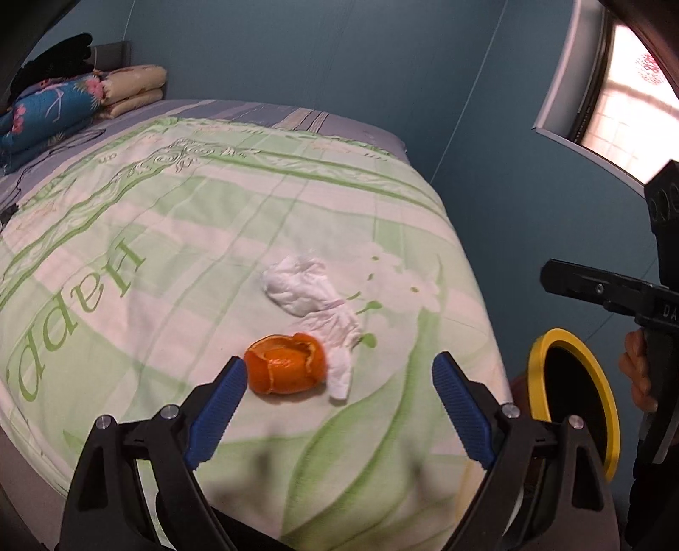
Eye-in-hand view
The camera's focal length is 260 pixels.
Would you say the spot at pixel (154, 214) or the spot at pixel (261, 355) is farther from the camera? The spot at pixel (154, 214) is further away.
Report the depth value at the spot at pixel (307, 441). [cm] The spot at pixel (307, 441) sits about 15.8 centimeters away.
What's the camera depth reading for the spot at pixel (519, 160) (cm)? Approximately 72.2 centimeters.
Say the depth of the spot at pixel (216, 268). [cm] Maybe 25.3 centimeters.
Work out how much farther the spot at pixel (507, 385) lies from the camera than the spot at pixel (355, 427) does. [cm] 6.9 centimeters.
